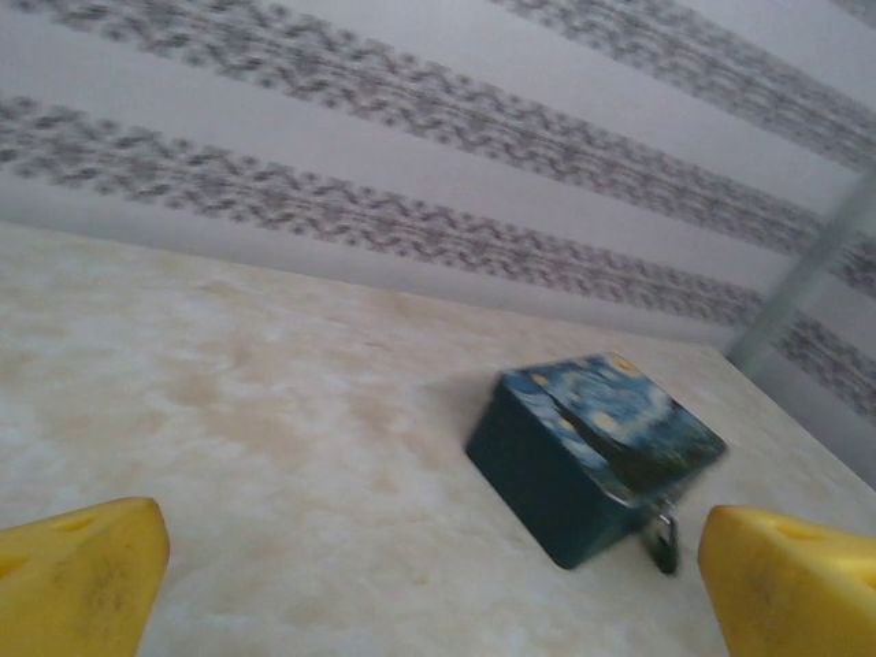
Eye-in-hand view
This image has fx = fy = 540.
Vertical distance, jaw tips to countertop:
202 mm
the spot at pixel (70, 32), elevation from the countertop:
165 mm
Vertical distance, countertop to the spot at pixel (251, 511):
0 mm
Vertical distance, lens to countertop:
275 mm
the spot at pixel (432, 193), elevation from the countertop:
115 mm
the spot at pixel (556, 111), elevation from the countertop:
235 mm
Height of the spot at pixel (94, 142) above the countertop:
82 mm
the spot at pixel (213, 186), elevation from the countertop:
67 mm
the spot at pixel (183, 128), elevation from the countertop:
114 mm
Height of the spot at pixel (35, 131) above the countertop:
79 mm
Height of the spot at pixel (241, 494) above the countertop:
0 mm
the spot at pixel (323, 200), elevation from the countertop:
79 mm
